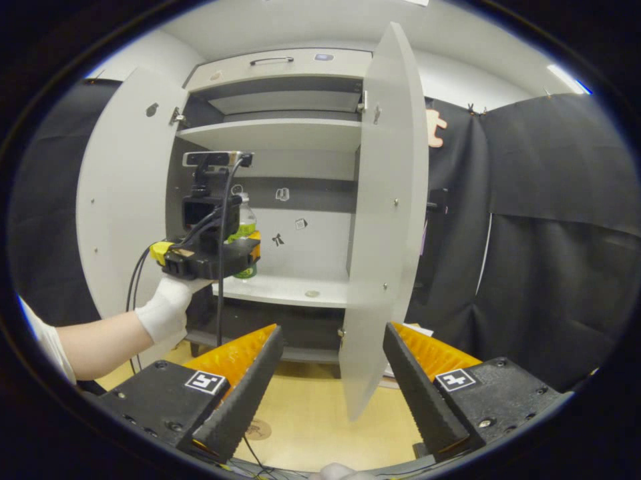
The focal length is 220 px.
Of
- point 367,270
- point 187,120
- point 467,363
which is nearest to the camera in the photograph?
point 467,363

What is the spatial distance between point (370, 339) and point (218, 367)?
0.707ft

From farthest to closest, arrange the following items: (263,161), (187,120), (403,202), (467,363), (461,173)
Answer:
(461,173) > (263,161) > (187,120) > (403,202) > (467,363)

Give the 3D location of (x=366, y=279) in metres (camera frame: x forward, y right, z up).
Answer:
(0.311, 0.069, -0.068)

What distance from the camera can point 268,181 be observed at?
0.653m

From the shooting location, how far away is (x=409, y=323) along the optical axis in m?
1.037

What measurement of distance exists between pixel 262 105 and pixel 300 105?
127 millimetres

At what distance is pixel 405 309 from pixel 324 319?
58.4 cm

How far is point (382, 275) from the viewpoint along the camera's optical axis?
233mm

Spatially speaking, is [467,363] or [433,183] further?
[433,183]

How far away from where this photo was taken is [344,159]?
2.054ft

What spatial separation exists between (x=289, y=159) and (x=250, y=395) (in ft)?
2.231

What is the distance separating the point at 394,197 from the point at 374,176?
0.103 metres

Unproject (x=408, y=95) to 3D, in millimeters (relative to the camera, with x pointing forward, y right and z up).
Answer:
(149, 84, 163)

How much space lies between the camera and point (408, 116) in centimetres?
15.7

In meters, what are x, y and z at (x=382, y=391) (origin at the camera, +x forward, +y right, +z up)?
(0.469, 0.183, -0.520)

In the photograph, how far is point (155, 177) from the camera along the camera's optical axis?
371 millimetres

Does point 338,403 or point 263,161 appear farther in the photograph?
point 263,161

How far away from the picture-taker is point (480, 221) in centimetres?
85.4

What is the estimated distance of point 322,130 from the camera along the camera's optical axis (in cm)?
43.7

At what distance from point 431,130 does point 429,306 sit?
1053 millimetres

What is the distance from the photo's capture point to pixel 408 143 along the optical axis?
6.57 inches
